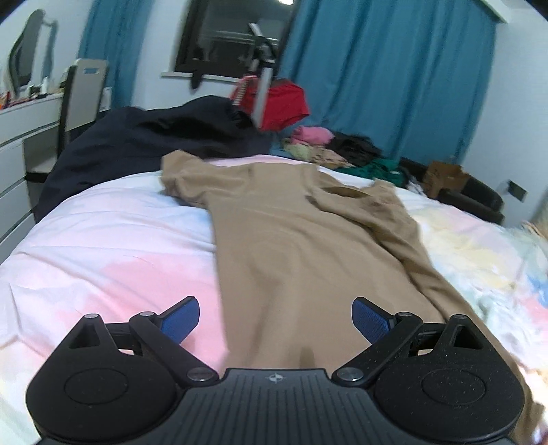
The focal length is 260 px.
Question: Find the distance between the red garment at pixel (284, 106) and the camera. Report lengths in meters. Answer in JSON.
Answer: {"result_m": 1.146}

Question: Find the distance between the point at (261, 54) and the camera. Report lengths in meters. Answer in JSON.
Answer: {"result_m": 0.830}

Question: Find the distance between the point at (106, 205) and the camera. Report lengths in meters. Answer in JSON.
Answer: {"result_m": 0.301}

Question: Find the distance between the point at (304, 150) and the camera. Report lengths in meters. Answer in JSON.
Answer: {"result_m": 1.328}

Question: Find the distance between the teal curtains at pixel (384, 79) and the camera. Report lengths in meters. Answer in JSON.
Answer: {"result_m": 1.335}

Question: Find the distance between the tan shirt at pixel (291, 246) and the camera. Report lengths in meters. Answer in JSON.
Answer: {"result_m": 0.319}

